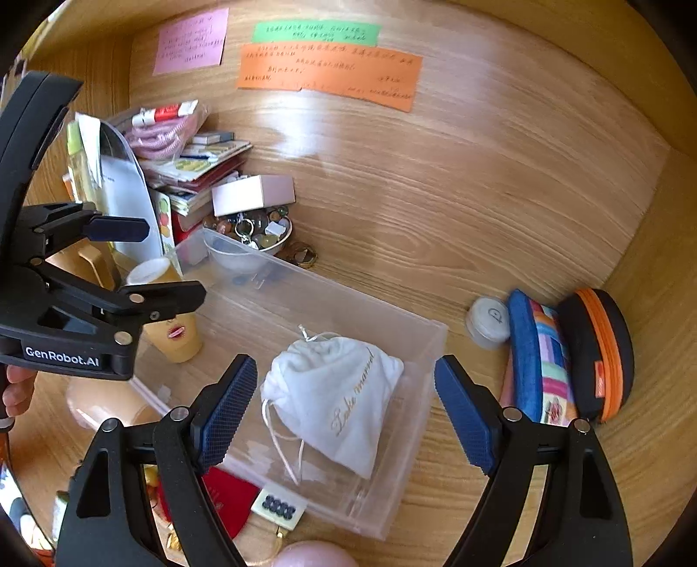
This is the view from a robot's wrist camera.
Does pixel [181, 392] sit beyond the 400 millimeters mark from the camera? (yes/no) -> no
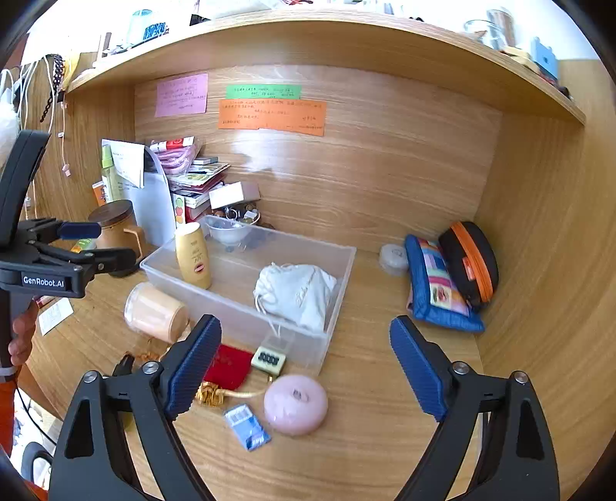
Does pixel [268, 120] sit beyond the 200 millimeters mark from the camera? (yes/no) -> yes
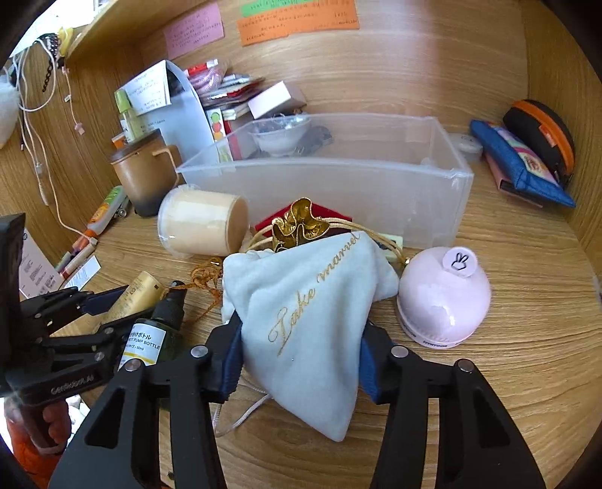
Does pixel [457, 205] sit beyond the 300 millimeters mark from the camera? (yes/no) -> no
